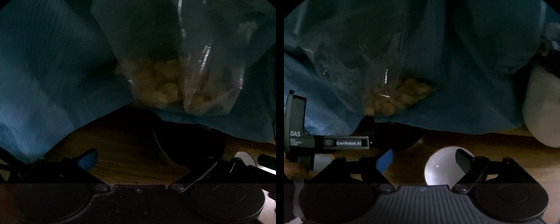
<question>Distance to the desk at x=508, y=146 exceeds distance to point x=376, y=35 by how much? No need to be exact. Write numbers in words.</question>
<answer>five centimetres</answer>
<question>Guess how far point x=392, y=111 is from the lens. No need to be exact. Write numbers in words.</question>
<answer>twenty-three centimetres</answer>
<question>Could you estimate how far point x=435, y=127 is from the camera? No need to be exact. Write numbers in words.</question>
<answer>twenty centimetres</answer>
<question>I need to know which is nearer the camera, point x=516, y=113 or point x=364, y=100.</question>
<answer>point x=516, y=113</answer>
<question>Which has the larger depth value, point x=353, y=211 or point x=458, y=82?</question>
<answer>point x=458, y=82</answer>
